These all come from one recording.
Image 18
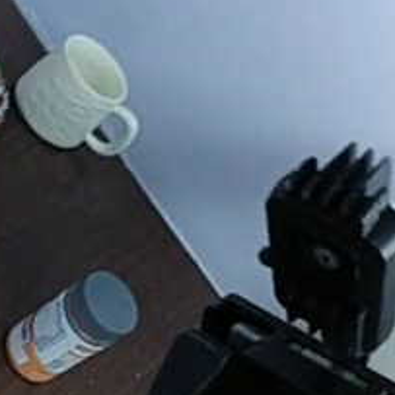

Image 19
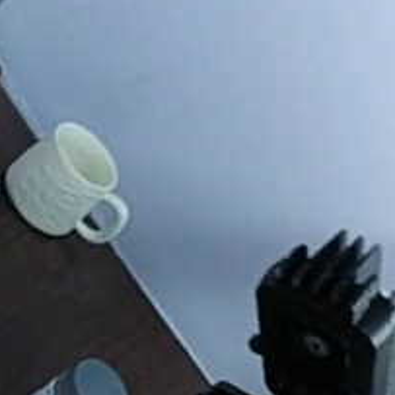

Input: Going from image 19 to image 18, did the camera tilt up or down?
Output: Down
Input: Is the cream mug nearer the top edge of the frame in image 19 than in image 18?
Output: No
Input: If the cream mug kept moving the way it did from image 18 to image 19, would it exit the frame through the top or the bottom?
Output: The bottom
